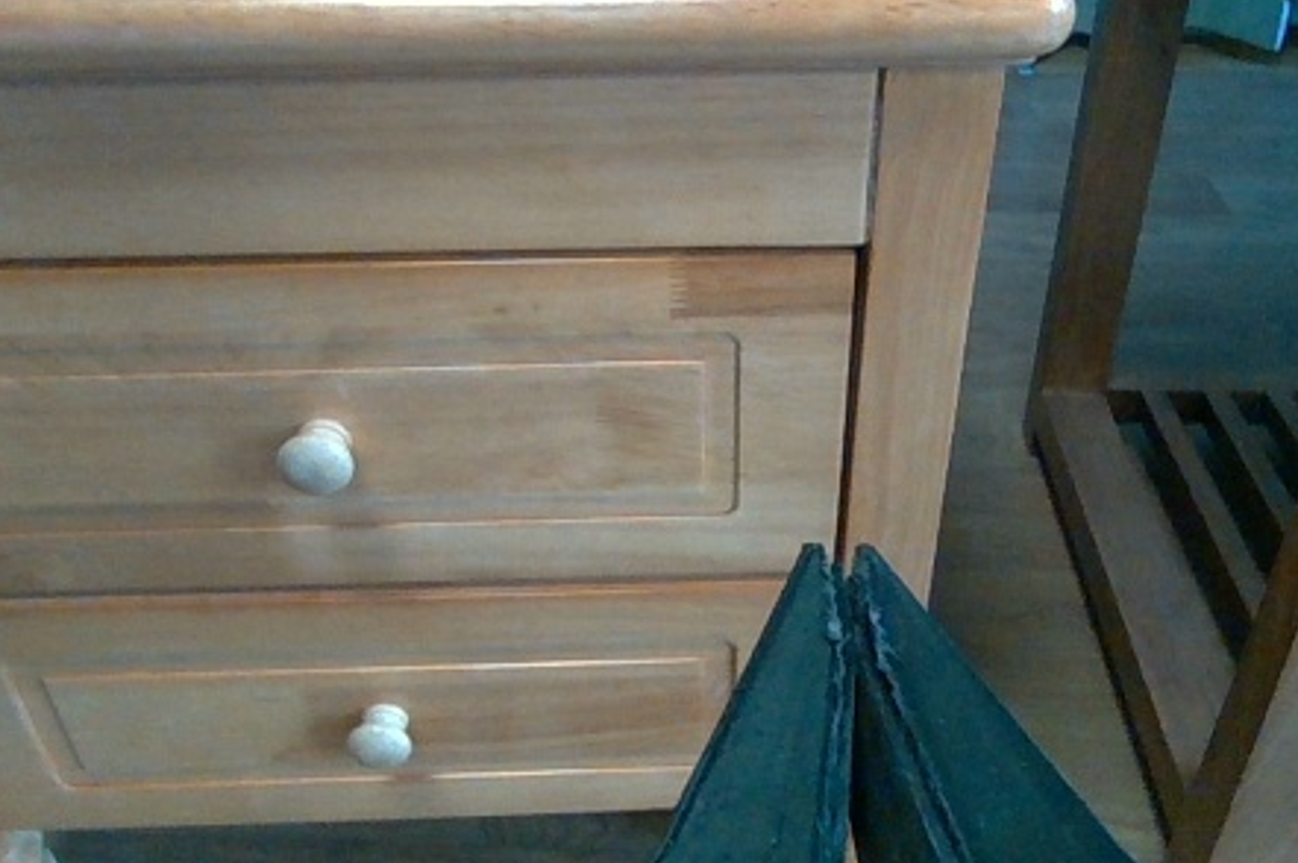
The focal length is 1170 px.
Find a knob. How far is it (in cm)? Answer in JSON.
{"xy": [318, 456], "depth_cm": 39.4}
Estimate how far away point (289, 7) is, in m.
0.320
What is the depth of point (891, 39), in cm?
33.2
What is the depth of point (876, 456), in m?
0.428
